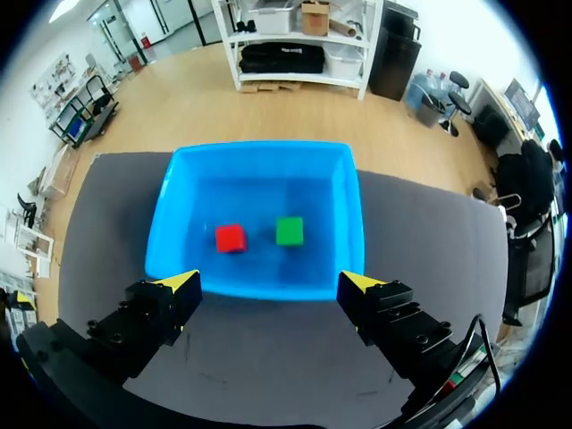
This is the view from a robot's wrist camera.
Is the distance from the camera to the surface at (260, 81) smaller than the distance from the camera to the surface at (157, 221)?
A. Yes B. No
B
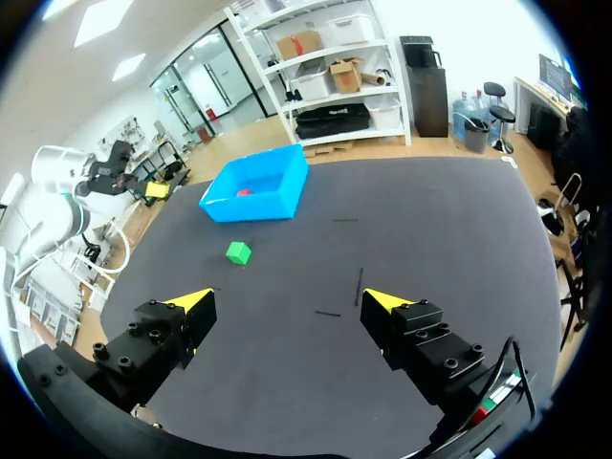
Is the distance from the camera to the surface at (389, 162) smaller than the distance from the camera to the surface at (216, 61)?
A. No B. Yes
B
